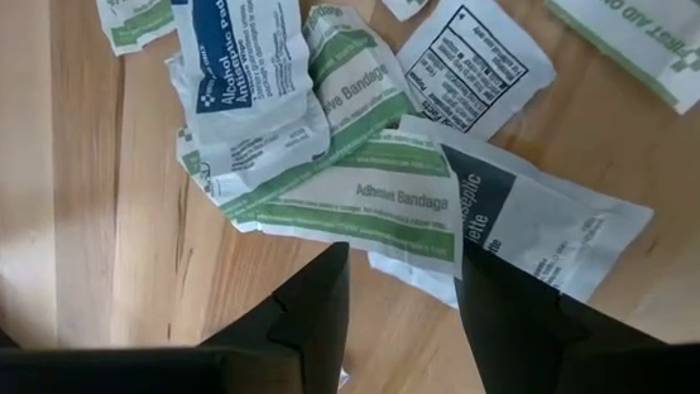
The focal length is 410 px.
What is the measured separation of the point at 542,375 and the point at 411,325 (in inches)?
2.66

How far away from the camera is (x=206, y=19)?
12.3cm

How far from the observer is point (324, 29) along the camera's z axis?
10.7 centimetres

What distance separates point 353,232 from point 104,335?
0.582ft

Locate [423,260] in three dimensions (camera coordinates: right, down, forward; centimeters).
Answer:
(2.0, 1.7, 10.7)

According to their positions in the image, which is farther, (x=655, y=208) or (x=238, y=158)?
(x=238, y=158)

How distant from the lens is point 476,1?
0.294ft

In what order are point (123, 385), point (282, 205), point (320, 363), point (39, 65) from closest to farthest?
point (123, 385) < point (320, 363) < point (282, 205) < point (39, 65)

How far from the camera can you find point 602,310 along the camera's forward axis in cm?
9.9

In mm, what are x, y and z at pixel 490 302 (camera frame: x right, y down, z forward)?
(28, 21, 80)

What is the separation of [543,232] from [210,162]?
10.3cm

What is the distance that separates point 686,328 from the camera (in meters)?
0.092

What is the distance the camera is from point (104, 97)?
0.164 m

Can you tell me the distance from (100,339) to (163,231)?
0.327 ft

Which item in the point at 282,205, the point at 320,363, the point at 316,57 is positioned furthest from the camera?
the point at 282,205

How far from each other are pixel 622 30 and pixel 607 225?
0.140 ft

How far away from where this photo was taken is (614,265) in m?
0.095

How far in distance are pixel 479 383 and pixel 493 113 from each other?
0.081m

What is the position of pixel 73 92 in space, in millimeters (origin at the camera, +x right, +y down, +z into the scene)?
(-114, -43, 173)

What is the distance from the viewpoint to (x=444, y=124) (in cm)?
10.1

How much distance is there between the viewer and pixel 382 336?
135mm

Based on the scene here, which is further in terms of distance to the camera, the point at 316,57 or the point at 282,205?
the point at 282,205

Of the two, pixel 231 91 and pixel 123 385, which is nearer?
pixel 123 385
